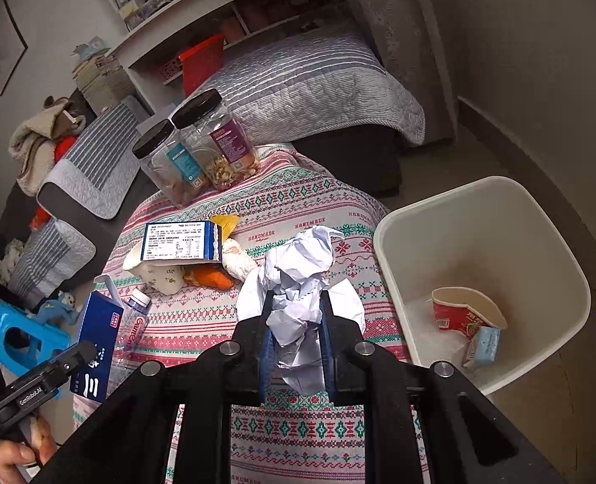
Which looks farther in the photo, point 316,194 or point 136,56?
point 136,56

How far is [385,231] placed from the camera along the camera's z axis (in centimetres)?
28.6

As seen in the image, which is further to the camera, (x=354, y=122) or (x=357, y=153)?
(x=357, y=153)

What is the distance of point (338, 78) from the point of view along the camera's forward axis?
38.1cm

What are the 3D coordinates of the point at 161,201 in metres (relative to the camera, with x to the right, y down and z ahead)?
(-0.310, -0.091, 0.527)

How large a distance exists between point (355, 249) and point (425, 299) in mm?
244

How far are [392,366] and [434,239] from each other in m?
0.304

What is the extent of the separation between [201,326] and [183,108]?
0.353m

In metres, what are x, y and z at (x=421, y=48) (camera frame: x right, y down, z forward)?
(0.290, -0.451, 0.427)

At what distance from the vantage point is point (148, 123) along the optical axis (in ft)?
2.480

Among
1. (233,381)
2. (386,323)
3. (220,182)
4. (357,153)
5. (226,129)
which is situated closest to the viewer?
(233,381)

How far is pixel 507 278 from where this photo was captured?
1.015ft

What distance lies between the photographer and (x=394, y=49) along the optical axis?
44.2 centimetres

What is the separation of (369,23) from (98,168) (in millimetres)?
1019

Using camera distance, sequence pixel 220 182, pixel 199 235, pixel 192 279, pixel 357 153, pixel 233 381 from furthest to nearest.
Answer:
pixel 357 153 → pixel 220 182 → pixel 192 279 → pixel 199 235 → pixel 233 381

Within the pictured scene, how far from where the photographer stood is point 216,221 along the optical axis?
1.184 feet

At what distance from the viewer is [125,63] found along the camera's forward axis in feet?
2.239

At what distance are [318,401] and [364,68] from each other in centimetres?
48.7

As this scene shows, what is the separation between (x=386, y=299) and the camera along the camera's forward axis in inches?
9.57

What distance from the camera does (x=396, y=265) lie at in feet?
1.112

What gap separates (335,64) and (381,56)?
0.201 meters

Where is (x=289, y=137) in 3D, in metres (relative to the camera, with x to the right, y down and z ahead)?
(-0.017, -0.203, 0.477)

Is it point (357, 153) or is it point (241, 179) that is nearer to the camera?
point (241, 179)
